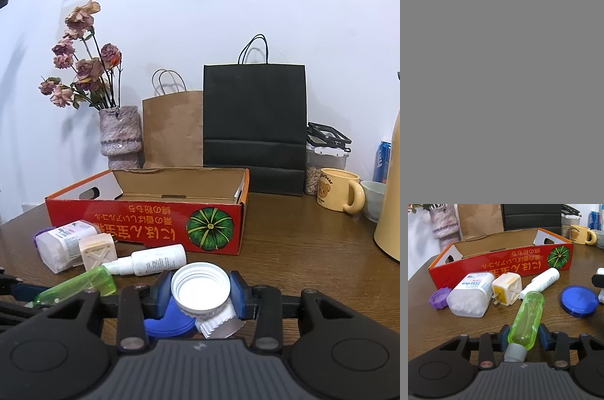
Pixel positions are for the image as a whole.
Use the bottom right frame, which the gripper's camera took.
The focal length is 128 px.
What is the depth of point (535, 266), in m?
0.278
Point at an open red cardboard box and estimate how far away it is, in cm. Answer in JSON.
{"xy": [499, 264], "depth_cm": 25.0}
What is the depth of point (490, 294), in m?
0.210
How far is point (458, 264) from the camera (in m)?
0.222
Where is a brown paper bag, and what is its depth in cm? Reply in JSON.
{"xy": [481, 211], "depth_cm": 45.7}
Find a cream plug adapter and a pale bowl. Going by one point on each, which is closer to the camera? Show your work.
Cream plug adapter: at (506, 288), depth ≈ 19.3 cm
Pale bowl: at (600, 238), depth ≈ 44.1 cm
Depths: 19.3 < 44.1
Closer: cream plug adapter
